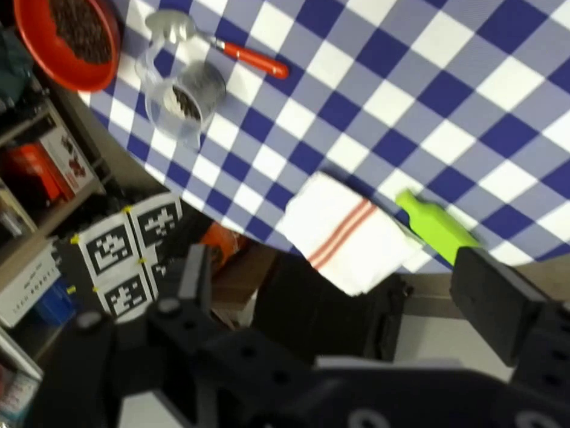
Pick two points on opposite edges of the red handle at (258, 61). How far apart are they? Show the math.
Actual size ≈ 8.9 cm
Edge pixels: (224, 46), (288, 74)
Size in the image = √((288 - 224)² + (74 - 46)²) = 70 px
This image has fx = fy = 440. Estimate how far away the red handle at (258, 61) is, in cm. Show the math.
Depth = focal length · actual size / size in the image = 440 · 8.9 / 70 = 55.9 cm
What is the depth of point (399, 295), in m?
1.51
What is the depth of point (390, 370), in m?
0.10
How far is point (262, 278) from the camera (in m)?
1.77
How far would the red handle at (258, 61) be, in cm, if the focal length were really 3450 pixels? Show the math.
Depth = focal length · actual size / size in the image = 3450 · 8.9 / 70 = 438.6 cm
